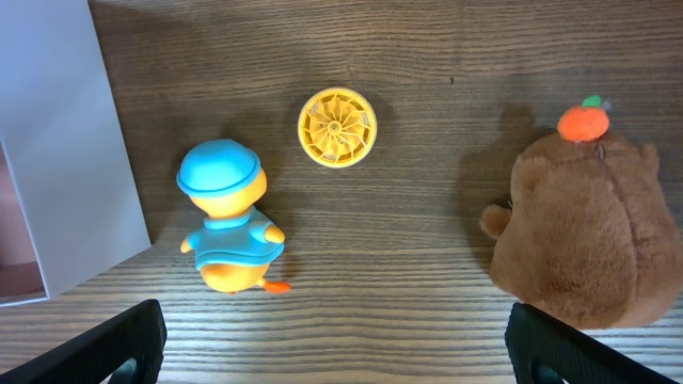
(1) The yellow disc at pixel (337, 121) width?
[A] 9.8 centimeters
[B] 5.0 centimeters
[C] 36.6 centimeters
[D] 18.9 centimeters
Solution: B
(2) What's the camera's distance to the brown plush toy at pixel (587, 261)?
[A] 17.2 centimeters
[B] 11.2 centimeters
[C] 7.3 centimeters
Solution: A
